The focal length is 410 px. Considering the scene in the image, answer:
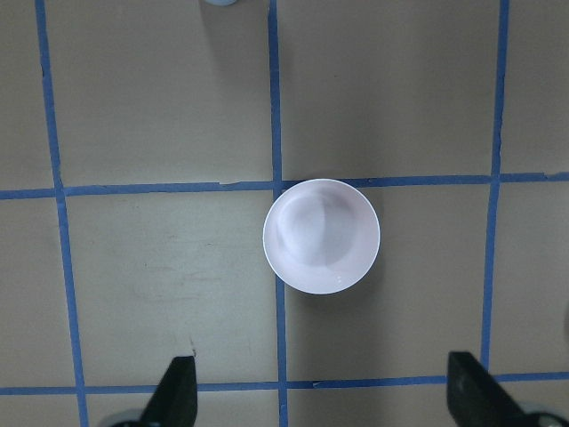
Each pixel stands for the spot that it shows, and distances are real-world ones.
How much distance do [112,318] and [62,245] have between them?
0.100m

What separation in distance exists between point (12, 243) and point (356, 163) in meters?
0.395

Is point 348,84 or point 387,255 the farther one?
point 387,255

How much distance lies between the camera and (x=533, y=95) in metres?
0.444

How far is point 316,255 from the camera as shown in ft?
1.529

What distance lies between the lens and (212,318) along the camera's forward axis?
0.479 meters

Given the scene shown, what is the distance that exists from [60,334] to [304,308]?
28.7cm

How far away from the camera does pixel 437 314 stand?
1.578 ft

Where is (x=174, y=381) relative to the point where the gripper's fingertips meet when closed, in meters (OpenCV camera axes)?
(-0.047, -0.006, -0.033)

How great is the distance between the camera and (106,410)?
0.497 meters

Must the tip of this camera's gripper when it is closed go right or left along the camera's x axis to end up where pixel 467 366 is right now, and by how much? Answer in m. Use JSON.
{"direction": "right", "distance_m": 0.045}

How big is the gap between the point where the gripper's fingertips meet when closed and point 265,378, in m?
0.360

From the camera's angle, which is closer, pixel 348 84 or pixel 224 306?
pixel 348 84

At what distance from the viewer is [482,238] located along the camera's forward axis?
468mm

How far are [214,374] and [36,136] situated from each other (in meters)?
0.334

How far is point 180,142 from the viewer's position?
1.470 feet

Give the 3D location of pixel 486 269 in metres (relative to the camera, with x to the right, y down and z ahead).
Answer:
(0.229, 0.062, 0.473)

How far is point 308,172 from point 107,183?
0.222 m

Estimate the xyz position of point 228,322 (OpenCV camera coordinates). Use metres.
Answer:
(-0.067, 0.125, 0.480)

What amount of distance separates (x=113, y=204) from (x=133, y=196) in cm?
2.5

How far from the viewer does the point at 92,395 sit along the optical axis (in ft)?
1.619

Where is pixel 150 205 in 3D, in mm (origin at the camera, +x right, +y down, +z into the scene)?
(-151, -11, 458)

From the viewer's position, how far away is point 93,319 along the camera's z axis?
0.478m

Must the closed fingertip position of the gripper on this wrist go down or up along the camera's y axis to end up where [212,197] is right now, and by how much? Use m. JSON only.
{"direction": "up", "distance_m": 0.078}
